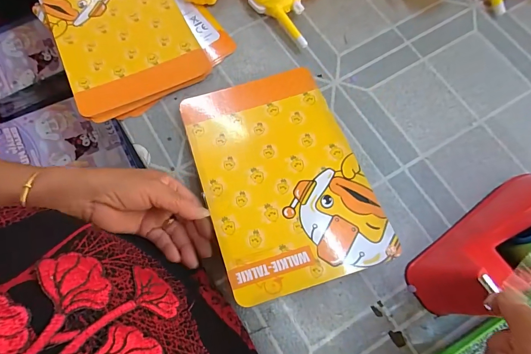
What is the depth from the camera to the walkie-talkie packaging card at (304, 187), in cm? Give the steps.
Edge pixels: (255, 79), (322, 284)
Real size parallel to the image plane ≈ 23.7 cm
Size in the image = √((322 − 255)² + (284 − 79)²) = 216 px
Focal length ≈ 330 px
Depth = focal length × real size / size in the image = 330 × 23.7 / 216 = 36.2 cm
